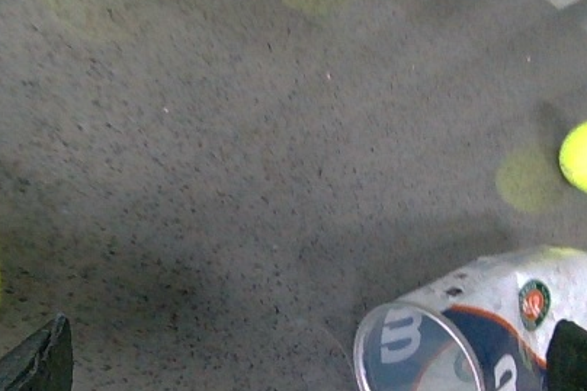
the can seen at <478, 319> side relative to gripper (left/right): right
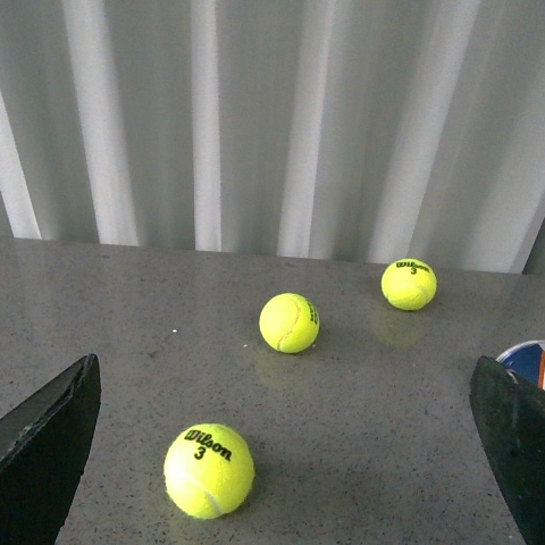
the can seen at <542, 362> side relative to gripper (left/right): right
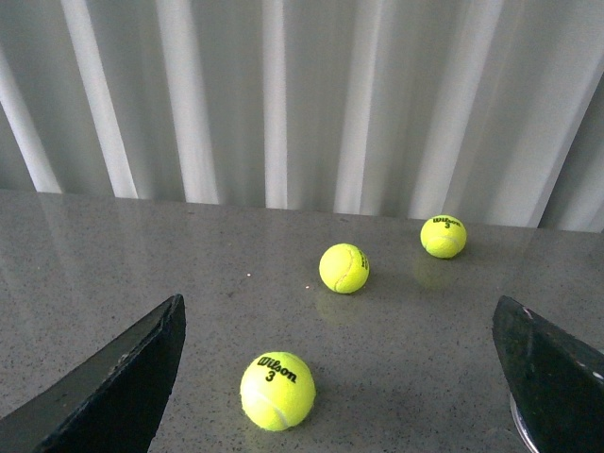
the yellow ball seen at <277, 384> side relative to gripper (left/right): left
